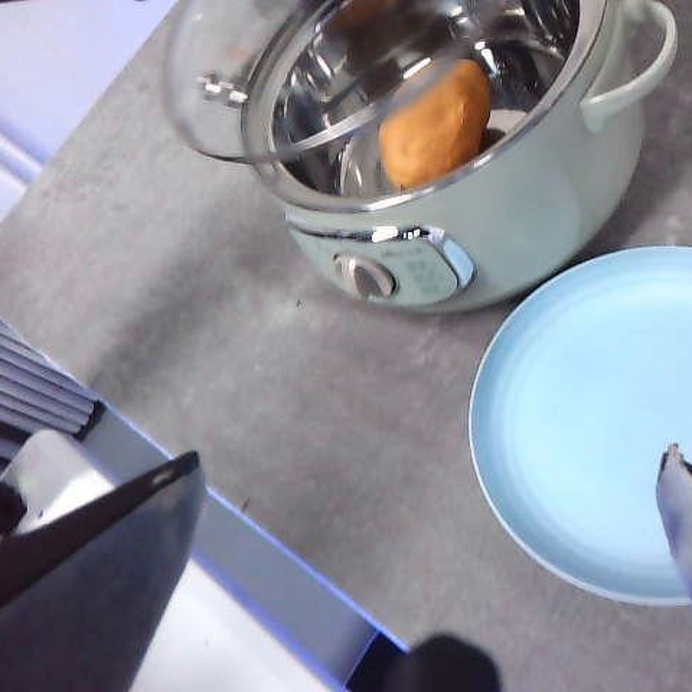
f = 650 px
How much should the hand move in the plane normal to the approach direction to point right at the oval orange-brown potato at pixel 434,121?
The alignment correction needed for the oval orange-brown potato at pixel 434,121 in the end effector's frame is 1 mm right and 55 mm up.
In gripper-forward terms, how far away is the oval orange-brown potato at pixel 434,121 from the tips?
The oval orange-brown potato at pixel 434,121 is 310 mm ahead.
